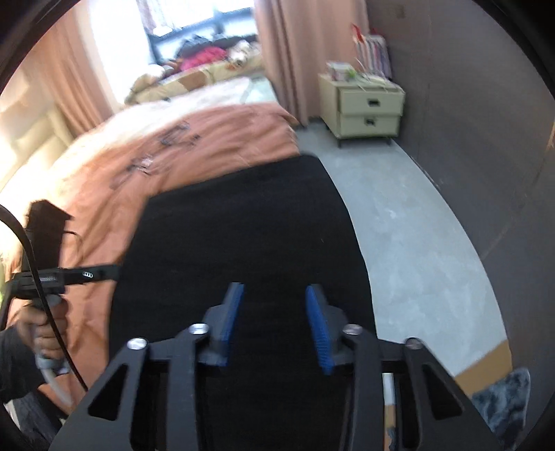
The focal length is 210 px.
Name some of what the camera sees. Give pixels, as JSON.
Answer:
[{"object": "black cable", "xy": [33, 273]}]

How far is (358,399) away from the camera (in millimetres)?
46

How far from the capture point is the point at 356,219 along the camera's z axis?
100.4 centimetres

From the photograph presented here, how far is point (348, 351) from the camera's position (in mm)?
71

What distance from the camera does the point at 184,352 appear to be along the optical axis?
0.215 feet

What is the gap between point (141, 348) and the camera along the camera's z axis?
0.215 feet

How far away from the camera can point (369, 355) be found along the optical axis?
0.207ft

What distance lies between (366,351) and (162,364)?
7.6 centimetres

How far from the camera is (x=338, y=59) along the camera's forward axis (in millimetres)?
1100

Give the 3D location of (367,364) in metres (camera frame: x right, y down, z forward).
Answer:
(0.031, 0.043, 0.059)

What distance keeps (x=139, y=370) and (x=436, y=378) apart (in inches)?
4.04

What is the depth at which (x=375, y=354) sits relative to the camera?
0.063m

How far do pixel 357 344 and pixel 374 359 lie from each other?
1.0 centimetres

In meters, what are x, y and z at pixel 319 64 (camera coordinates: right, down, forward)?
(0.314, -1.155, 1.129)
